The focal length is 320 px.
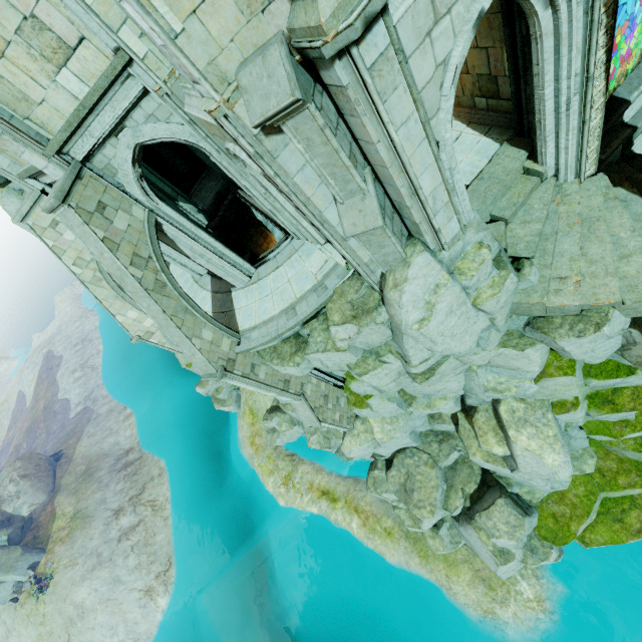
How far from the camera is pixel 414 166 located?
5.20m

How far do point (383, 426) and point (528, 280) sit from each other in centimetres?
1122

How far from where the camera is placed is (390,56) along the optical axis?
402 cm

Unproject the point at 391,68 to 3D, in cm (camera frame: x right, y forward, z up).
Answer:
(91, 411, 323)

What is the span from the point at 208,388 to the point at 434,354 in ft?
82.5

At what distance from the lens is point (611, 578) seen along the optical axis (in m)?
15.1

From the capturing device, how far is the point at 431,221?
6164mm

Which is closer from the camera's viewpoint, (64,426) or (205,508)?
(205,508)

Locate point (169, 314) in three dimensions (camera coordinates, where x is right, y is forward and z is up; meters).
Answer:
(-4.75, 10.04, 0.20)

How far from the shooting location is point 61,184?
807cm

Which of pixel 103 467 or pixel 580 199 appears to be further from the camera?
pixel 103 467

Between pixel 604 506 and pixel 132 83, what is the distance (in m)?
22.7

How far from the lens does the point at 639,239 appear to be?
7477 mm

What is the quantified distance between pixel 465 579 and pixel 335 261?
18594 millimetres

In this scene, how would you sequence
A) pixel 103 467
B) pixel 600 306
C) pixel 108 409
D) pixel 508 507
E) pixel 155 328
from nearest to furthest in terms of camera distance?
pixel 600 306, pixel 508 507, pixel 155 328, pixel 103 467, pixel 108 409

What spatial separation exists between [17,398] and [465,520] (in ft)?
264

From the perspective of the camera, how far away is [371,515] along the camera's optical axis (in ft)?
69.2

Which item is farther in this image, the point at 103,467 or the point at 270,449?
the point at 103,467

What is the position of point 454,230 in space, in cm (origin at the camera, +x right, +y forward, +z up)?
(280, 672, 190)

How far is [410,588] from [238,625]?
17253 mm

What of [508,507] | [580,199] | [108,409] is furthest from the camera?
[108,409]

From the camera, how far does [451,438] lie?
16578 millimetres

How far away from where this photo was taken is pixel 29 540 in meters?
31.2
